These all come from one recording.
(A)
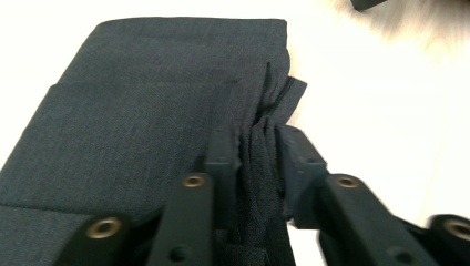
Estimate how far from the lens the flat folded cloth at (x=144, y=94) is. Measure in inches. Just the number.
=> 6.7
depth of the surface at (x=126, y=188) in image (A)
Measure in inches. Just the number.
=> 5.1
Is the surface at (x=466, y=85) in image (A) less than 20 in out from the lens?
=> yes
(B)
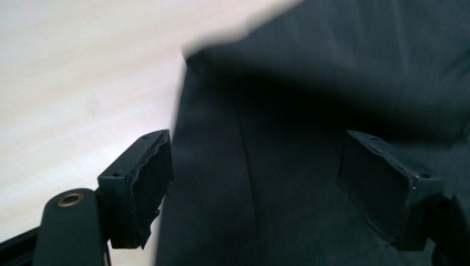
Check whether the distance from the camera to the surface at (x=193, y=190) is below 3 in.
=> no
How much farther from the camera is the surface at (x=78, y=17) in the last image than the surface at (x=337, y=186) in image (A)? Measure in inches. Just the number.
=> 6.7
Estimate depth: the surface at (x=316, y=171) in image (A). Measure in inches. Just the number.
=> 3.1
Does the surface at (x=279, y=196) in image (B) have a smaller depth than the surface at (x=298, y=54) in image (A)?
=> yes
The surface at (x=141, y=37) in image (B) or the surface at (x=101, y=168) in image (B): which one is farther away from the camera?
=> surface at (x=141, y=37) in image (B)
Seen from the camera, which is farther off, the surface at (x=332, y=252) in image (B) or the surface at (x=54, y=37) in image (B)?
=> surface at (x=54, y=37) in image (B)
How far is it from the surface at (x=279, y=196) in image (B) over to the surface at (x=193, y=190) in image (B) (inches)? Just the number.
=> 2.2
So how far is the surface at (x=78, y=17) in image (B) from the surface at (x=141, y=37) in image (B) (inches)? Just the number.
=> 3.0
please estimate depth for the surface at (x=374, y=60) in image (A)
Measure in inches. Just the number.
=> 8.0
